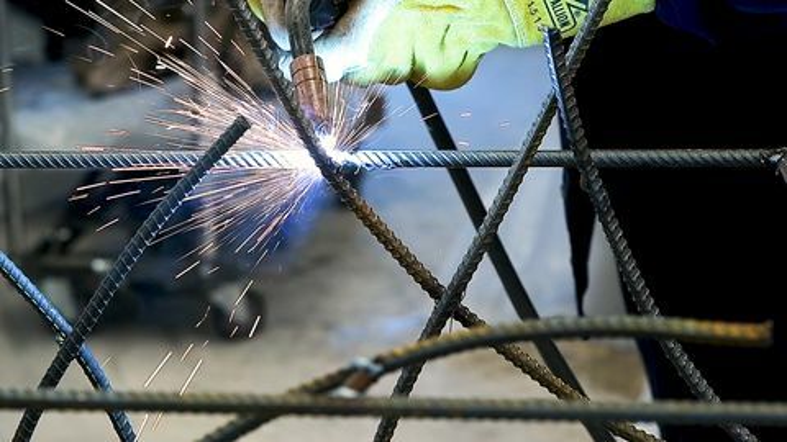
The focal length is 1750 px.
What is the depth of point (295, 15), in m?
1.664
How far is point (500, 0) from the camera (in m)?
1.935
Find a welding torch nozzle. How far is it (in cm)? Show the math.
Position in the image: (312, 89)
Endpoints: (302, 56), (323, 126)
Apparent size = √((323 − 302)² + (126 − 56)²) = 73 px
Real size ≈ 6.8 cm
Distance = focal length × real size / apparent size = 1750 × 6.8 / 73 = 163.0 cm
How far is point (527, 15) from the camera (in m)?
1.925
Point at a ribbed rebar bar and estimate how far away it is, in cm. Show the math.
Position in the image: (577, 329)
Endpoints: (374, 359), (768, 323)
Apparent size = √((768 − 374)² + (359 − 323)²) = 396 px
Real size ≈ 26.5 cm
Distance = focal length × real size / apparent size = 1750 × 26.5 / 396 = 117.1 cm
